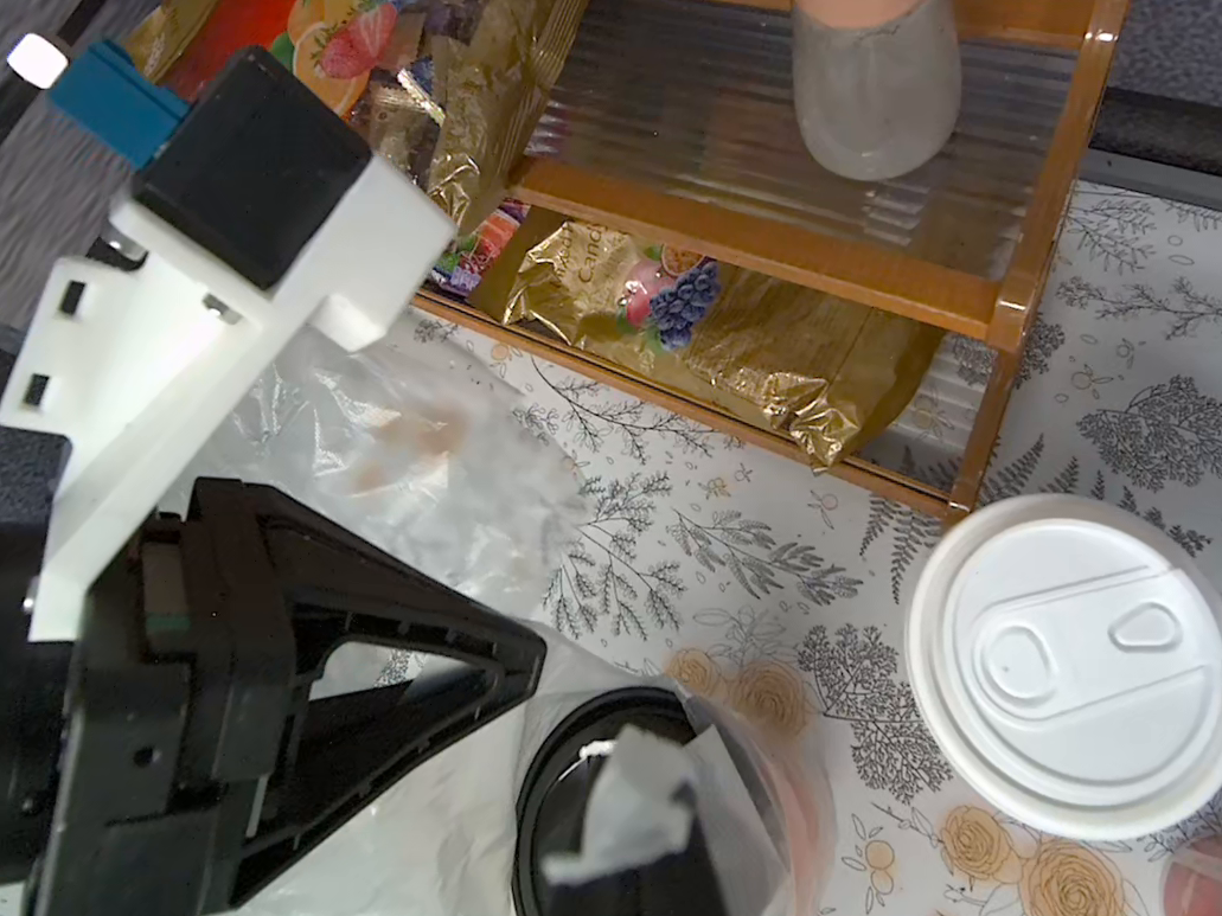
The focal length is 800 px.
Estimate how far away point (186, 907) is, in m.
0.123
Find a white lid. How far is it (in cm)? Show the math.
Pixel: (1076, 659)
Edge pixels: (947, 756), (1204, 580)
Span in the image = √((1204 - 947)² + (756 - 580)²) = 311 px
Physical span ≈ 8.5 cm
Distance from the camera = focal length · physical span / span in the image = 800 · 8.5 / 311 = 21.9 cm
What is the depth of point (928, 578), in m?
0.254
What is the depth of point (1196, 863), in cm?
30.7
